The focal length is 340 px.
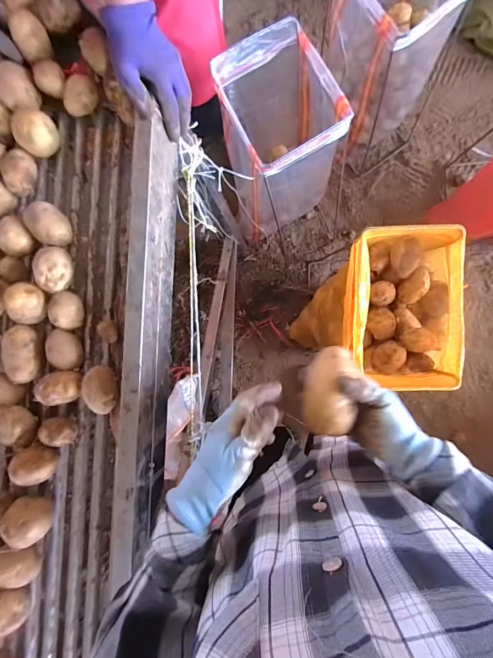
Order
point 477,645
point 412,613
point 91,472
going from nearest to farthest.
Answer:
point 477,645 → point 412,613 → point 91,472

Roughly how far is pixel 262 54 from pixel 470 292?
3.126 feet

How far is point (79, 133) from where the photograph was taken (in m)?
0.547

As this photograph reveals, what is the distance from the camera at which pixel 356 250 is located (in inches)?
26.03

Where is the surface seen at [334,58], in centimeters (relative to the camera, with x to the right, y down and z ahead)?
(23.0, -70.1, 89.4)

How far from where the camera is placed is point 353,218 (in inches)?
47.40

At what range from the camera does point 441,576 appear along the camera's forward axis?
0.755 feet

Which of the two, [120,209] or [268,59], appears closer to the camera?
[120,209]

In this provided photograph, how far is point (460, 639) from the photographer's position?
184mm

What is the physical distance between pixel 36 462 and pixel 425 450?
516 millimetres

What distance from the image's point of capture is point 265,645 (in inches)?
7.87

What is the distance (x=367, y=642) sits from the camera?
186mm

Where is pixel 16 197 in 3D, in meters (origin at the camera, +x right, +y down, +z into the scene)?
(-0.355, -0.203, 0.541)

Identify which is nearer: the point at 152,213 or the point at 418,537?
the point at 418,537

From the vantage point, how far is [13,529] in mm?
468

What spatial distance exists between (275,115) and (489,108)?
75.7cm

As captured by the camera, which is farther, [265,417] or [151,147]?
[151,147]

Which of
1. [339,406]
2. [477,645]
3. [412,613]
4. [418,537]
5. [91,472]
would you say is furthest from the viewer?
[91,472]

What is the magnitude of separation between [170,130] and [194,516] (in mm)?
508

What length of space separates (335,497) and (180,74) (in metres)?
0.574

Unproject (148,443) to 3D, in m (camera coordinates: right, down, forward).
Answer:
(-0.137, 0.162, 0.481)

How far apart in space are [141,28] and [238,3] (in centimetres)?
108.0

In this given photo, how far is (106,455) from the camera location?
0.513 meters
